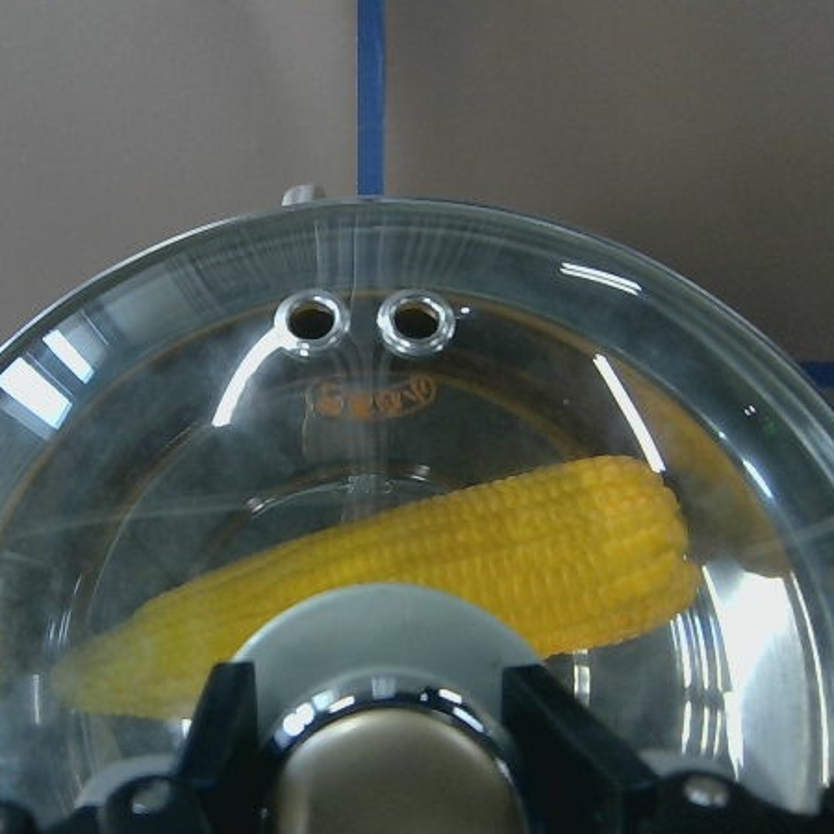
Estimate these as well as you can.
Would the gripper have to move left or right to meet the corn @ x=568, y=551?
right
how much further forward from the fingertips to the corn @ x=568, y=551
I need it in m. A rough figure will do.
approx. 0.06 metres
